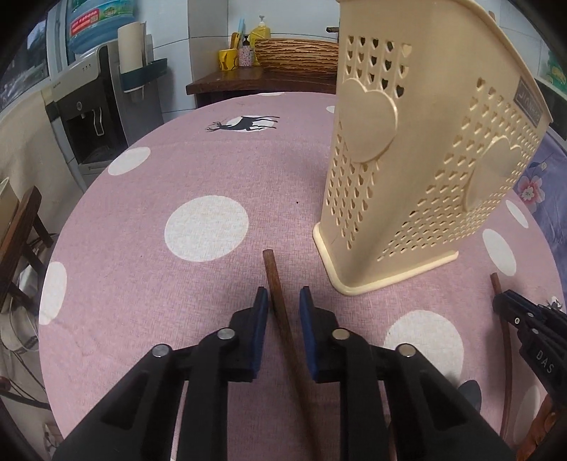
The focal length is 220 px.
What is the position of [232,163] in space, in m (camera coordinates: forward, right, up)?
(0.220, -0.056, 0.080)

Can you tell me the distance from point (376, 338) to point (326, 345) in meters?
0.062

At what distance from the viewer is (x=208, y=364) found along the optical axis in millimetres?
60

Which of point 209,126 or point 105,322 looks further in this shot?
point 209,126

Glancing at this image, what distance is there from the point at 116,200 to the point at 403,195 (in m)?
0.254

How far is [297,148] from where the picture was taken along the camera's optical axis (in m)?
0.244

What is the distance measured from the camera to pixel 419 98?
0.138 feet

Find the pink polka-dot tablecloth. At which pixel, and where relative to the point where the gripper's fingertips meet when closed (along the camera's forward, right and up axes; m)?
(142, 248), offset (0.017, -0.113, 0.026)

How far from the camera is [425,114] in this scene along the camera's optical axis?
44mm

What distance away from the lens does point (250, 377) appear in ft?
0.209

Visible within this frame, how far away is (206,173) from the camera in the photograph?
20.7 cm

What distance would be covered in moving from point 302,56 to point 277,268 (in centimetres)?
67.8

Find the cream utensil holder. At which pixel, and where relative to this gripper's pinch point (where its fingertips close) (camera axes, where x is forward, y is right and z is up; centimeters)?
[418,170], offset (-7.2, 4.4, 5.7)

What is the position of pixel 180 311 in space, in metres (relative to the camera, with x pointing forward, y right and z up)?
(0.120, -0.065, -0.046)

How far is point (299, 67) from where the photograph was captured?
53.4 centimetres

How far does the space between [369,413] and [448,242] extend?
5.00 inches

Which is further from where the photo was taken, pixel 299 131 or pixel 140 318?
pixel 299 131

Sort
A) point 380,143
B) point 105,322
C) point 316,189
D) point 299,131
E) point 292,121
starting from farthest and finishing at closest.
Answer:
point 292,121 > point 299,131 > point 316,189 > point 105,322 > point 380,143

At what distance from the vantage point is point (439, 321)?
0.119 metres
